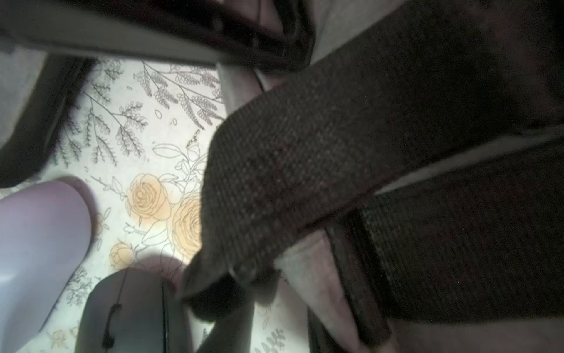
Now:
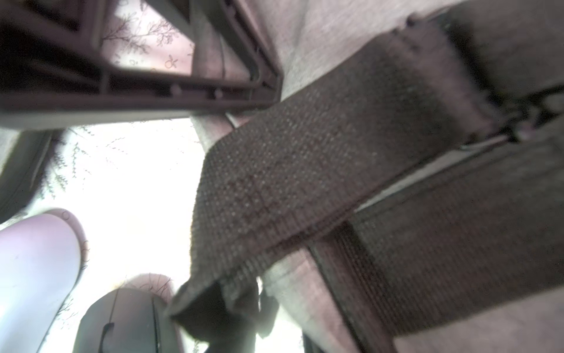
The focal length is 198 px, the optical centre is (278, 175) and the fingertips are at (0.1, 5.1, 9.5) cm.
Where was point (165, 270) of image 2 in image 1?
[177, 253]
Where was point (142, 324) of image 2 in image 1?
[151, 310]
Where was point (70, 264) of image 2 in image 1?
[80, 236]
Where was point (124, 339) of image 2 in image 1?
[131, 322]
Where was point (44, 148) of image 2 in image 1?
[58, 110]
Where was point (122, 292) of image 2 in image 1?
[132, 273]
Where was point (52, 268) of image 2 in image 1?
[62, 238]
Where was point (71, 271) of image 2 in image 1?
[81, 243]
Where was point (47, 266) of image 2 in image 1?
[57, 236]
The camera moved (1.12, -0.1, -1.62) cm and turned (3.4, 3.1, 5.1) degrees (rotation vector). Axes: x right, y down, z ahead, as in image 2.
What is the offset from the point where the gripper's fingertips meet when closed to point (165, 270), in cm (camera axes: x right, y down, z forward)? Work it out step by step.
Match in image 1: (177, 253)
Lens distortion: small, but non-square pixels can throw off triangulation
Depth ≈ 13.1 cm
Right of the camera ≈ -7.5 cm
Down from the camera ≈ 5.9 cm
From the fingertips = (right, down, depth) − fingertips = (-7.5, 5.9, 13.1) − (0.1, 5.1, 9.5) = (-7.6, 0.8, 3.6) cm
Between the fingers? no
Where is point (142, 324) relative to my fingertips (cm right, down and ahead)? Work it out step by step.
Match in image 1: (151, 310)
Lens distortion: small
Without the rotation = (151, 310) rotated by (-3.4, -3.1, -5.1) degrees = (143, 346)
Parallax in y = 346 − 324 = 22 px
Pixels from centre = 346 − 175 = 171 px
Depth = (focal length × move down − pixels from centre × move ahead) ÷ parallax = (198 × (-0.1) − 171 × (-1.62)) ÷ 22 = (-19.8 − (-277.02)) ÷ 22 = 257.22 ÷ 22 = 11.7 cm
Right of the camera ≈ -8.1 cm
Down from the camera ≈ 8.3 cm
From the fingertips = (right, down, depth) − fingertips = (-8.1, 8.3, 11.7) − (0.1, 5.1, 9.5) = (-8.2, 3.2, 2.2) cm
Between the fingers? no
